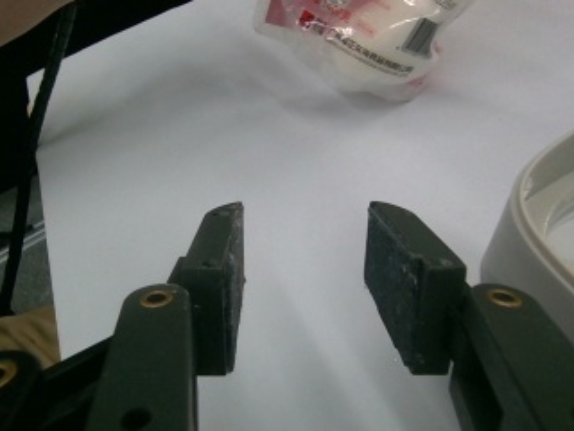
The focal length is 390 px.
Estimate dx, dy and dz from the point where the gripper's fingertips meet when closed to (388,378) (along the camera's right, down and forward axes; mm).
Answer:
(37, 62, 54)

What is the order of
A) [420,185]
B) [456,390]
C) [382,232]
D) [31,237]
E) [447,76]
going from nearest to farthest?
[456,390], [382,232], [420,185], [447,76], [31,237]

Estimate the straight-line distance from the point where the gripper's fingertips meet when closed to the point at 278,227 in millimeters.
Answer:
116

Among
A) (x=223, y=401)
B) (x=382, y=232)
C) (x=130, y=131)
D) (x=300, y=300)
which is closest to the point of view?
(x=382, y=232)

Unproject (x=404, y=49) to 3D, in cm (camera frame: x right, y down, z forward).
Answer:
(6.8, -9.6, 22.7)

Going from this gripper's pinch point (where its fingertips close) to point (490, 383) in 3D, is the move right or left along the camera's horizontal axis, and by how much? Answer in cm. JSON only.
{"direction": "right", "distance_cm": 2.7}

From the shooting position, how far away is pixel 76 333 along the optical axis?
21.5 centimetres

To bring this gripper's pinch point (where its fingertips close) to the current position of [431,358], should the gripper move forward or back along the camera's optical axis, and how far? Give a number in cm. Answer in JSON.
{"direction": "back", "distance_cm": 3.6}

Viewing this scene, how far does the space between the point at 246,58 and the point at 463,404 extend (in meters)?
0.34

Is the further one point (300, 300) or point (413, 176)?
point (413, 176)

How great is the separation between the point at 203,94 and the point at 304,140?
0.12 metres

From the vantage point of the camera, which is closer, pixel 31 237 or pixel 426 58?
pixel 426 58

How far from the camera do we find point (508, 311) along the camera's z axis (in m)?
0.07

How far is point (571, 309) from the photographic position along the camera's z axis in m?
0.07

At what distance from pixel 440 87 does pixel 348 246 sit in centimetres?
14.2

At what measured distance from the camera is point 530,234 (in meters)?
0.09

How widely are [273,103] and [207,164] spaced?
72 millimetres

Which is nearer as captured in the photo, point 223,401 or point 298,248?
point 223,401

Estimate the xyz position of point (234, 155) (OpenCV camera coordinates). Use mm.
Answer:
(-38, -43, 275)

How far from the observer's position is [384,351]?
17.3 cm

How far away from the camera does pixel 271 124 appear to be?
0.28 meters

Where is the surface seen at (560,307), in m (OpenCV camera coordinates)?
(0.048, 0.016, 0.070)

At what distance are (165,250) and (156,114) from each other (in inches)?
5.73

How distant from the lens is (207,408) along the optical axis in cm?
17.4

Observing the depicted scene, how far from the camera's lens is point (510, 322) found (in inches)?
2.48

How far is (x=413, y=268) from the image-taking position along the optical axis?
0.251 ft

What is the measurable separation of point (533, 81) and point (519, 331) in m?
0.25
